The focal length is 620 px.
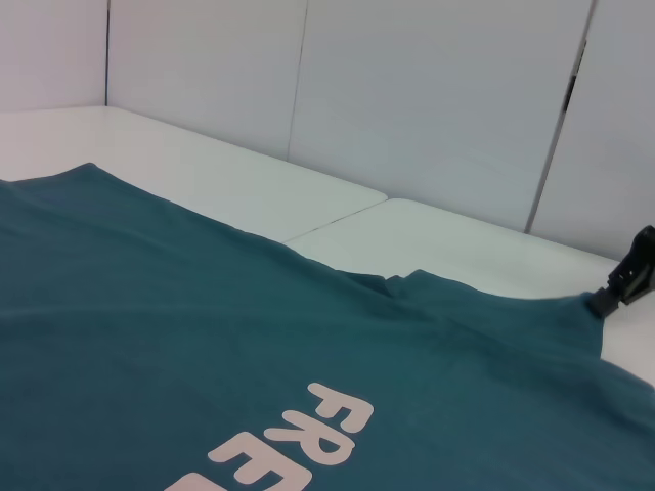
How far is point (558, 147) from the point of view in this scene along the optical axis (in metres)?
0.782

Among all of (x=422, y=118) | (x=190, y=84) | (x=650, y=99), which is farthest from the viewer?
(x=190, y=84)

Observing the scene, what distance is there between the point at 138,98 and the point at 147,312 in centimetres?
72.6

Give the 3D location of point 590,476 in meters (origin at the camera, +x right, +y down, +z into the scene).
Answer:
(0.161, 0.136, 0.378)

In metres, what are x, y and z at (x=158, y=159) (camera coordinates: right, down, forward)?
(-0.230, -0.128, 0.883)

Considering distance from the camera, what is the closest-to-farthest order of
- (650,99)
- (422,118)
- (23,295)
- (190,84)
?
(23,295) < (650,99) < (422,118) < (190,84)

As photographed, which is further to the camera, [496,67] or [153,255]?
[496,67]

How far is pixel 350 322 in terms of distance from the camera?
512mm

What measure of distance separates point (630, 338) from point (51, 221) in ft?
1.827

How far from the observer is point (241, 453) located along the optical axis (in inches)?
13.78

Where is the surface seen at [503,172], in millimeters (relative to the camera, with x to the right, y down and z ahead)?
(239, -102, 823)

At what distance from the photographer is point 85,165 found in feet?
2.571

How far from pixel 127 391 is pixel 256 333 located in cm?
11.4

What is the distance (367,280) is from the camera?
58.6cm

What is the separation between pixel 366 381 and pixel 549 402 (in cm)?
13.0

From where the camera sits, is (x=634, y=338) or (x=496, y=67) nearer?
(x=634, y=338)

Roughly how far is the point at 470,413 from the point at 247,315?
0.611 ft

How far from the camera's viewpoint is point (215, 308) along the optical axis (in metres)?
0.503

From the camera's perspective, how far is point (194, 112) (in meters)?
1.057

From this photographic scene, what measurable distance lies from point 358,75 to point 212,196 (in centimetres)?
29.2

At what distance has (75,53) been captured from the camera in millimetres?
1051

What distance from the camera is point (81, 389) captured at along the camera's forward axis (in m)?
0.383

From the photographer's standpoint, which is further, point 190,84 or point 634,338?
point 190,84
